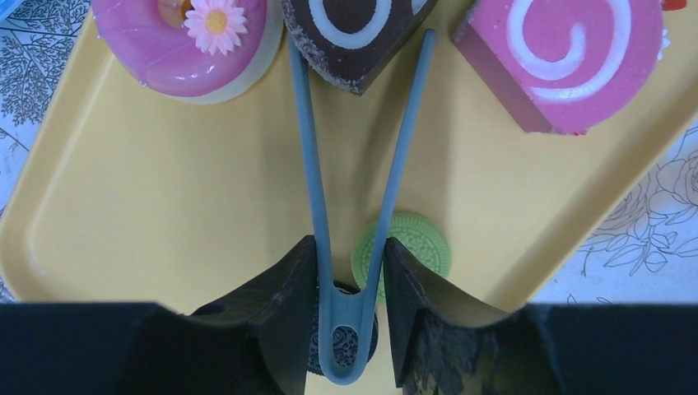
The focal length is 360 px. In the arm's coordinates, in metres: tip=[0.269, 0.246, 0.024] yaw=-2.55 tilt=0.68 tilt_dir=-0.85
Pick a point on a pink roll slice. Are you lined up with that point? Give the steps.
Pink roll slice: pixel (569, 58)
Where the gripper would land, going straight down: (354, 234)
Offset right in the image ~ 0.072 m
Offset up in the image ~ 0.070 m
Image right, in the arm's axes = (cos(yaw), sin(yaw)) = (cos(-2.55), sin(-2.55)) = (-0.830, -0.558)
Image up, in the arm's axes = (-sin(yaw), cos(yaw)) = (0.558, -0.830)
Move = offset right * image right + offset up * image up = 0.072 * (-0.830, -0.558) + 0.070 * (0.558, -0.830) = (-0.021, -0.098) m
Goal = tip + move = (0.269, 0.246) + (-0.021, -0.098) = (0.248, 0.148) m
Distance to move = sqrt((-0.021)**2 + (-0.098)**2) = 0.100 m
Lined up (within 0.02 m)? 0.100 >= 0.02, so no
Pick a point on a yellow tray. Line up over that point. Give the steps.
Yellow tray: pixel (165, 206)
Where the gripper would land, going straight down: (354, 234)
Offset right in the image ~ -0.092 m
Offset up in the image ~ 0.011 m
Image right, in the arm's axes = (cos(yaw), sin(yaw)) = (cos(-2.55), sin(-2.55)) = (-0.830, -0.558)
Image up, in the arm's axes = (-sin(yaw), cos(yaw)) = (0.558, -0.830)
Move = offset right * image right + offset up * image up = -0.092 * (-0.830, -0.558) + 0.011 * (0.558, -0.830) = (0.082, 0.042) m
Goal = tip + move = (0.269, 0.246) + (0.082, 0.042) = (0.351, 0.288) m
Distance to move = sqrt(0.082**2 + 0.042**2) = 0.092 m
Already lined up (within 0.02 m)? 0.092 >= 0.02, so no
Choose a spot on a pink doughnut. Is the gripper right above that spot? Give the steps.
Pink doughnut: pixel (189, 41)
Where the gripper would land, going straight down: (354, 234)
Offset right in the image ~ -0.054 m
Offset up in the image ~ 0.078 m
Image right, in the arm's axes = (cos(yaw), sin(yaw)) = (cos(-2.55), sin(-2.55)) = (-0.830, -0.558)
Image up, in the arm's axes = (-sin(yaw), cos(yaw)) = (0.558, -0.830)
Move = offset right * image right + offset up * image up = -0.054 * (-0.830, -0.558) + 0.078 * (0.558, -0.830) = (0.088, -0.035) m
Goal = tip + move = (0.269, 0.246) + (0.088, -0.035) = (0.357, 0.211) m
Distance to move = sqrt(0.088**2 + (-0.035)**2) = 0.095 m
Lined up (within 0.02 m)? 0.095 >= 0.02, so no
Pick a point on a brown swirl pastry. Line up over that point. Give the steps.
Brown swirl pastry: pixel (354, 34)
Where the gripper would land, going straight down: (354, 234)
Offset right in the image ~ 0.005 m
Offset up in the image ~ 0.076 m
Image right, in the arm's axes = (cos(yaw), sin(yaw)) = (cos(-2.55), sin(-2.55)) = (-0.830, -0.558)
Image up, in the arm's axes = (-sin(yaw), cos(yaw)) = (0.558, -0.830)
Move = offset right * image right + offset up * image up = 0.005 * (-0.830, -0.558) + 0.076 * (0.558, -0.830) = (0.038, -0.066) m
Goal = tip + move = (0.269, 0.246) + (0.038, -0.066) = (0.307, 0.180) m
Distance to move = sqrt(0.038**2 + (-0.066)**2) = 0.076 m
Already lined up (within 0.02 m)? 0.076 >= 0.02, so no
